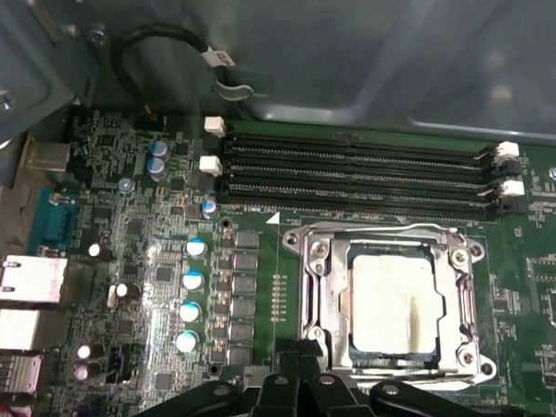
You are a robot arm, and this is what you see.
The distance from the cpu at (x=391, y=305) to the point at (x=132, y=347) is 119 millimeters.
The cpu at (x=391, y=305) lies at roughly 167 millimeters from the camera.
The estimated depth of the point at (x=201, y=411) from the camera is 94 millimeters.
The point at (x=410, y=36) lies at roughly 138 millimeters from the camera.
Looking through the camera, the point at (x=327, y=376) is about 116 millimeters away.
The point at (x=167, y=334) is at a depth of 162 millimeters.
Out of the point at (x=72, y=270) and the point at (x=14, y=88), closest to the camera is the point at (x=14, y=88).
